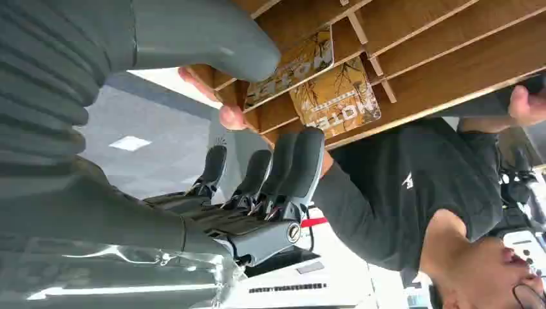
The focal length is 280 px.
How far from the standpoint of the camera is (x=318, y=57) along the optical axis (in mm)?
140

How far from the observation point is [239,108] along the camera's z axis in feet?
0.678

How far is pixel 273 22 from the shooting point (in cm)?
16.6

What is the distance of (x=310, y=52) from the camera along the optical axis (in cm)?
14.6

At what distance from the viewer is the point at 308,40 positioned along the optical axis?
15.2 centimetres

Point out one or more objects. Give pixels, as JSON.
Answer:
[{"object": "card", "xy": [292, 67]}]
